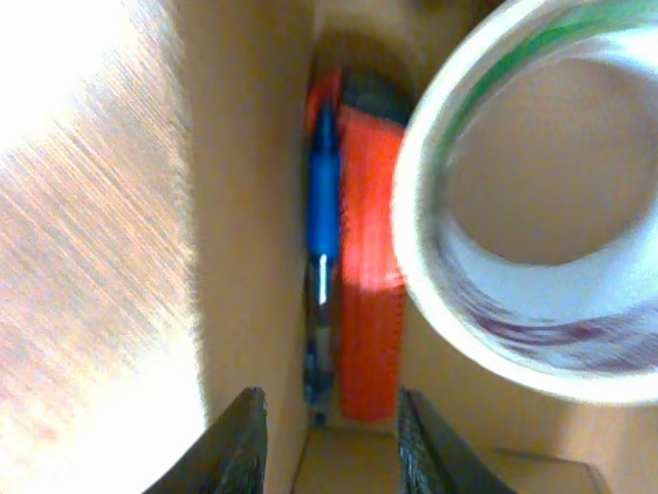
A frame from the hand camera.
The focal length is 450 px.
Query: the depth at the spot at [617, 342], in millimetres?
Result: 115 mm
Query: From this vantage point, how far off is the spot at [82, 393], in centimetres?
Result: 23.6 cm
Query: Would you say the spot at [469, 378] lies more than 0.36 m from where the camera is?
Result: No
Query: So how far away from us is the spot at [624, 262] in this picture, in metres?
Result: 0.151 m
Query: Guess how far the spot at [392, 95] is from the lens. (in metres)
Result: 0.150 m
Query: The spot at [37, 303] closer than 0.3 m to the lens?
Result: Yes
